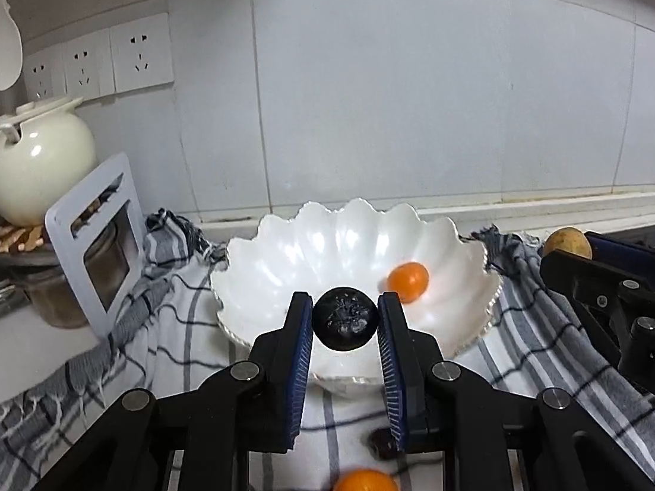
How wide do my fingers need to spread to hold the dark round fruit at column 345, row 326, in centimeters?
2.2 cm wide.
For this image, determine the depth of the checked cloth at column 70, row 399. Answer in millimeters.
The camera is 248 mm from the checked cloth at column 70, row 399.
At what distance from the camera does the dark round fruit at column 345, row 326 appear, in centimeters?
11.4 cm from the camera.
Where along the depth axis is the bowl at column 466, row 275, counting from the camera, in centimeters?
38.0 cm, roughly.
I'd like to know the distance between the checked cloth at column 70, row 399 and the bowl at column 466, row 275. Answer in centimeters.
It comes to 44.1 cm.
